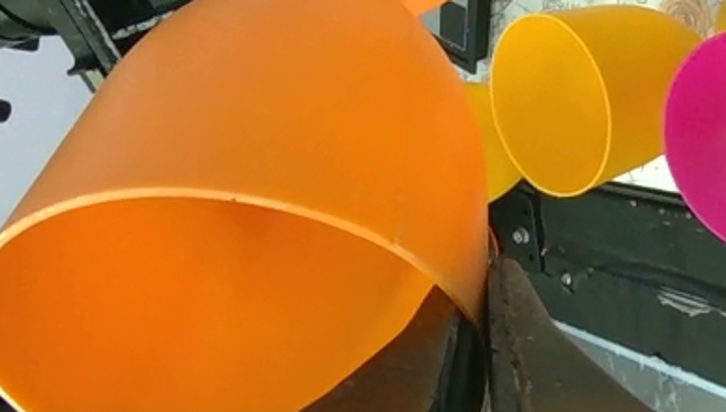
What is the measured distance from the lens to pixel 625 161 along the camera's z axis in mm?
340

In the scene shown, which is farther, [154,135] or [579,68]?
[579,68]

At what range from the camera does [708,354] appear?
0.526m

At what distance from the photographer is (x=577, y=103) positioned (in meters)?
0.382

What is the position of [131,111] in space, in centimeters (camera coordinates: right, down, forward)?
(-3.3, -1.4, 12.5)

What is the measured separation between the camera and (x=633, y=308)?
1.903 ft

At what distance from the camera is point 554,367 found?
0.087 m

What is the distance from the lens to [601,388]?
0.266ft

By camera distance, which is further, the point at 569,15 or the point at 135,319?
the point at 569,15

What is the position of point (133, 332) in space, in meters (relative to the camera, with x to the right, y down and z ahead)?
(-0.042, 0.023, 0.161)

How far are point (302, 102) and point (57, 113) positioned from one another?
80.0 centimetres

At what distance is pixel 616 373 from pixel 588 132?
1.009ft

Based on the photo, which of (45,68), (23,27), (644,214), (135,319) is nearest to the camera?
(135,319)

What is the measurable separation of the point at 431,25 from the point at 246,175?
0.587 meters

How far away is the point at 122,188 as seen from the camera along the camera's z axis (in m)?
0.110

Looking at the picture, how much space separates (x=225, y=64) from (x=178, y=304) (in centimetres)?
6.0

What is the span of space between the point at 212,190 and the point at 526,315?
4.4cm

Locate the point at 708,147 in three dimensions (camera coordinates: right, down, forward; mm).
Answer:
(131, -22, 291)

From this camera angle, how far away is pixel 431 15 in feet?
2.195

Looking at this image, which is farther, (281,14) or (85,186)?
(281,14)

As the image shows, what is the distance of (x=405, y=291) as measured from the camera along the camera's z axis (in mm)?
172

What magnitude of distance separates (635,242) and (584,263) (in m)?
0.063

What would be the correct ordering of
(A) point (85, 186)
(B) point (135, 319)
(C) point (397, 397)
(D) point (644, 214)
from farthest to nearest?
1. (D) point (644, 214)
2. (B) point (135, 319)
3. (A) point (85, 186)
4. (C) point (397, 397)
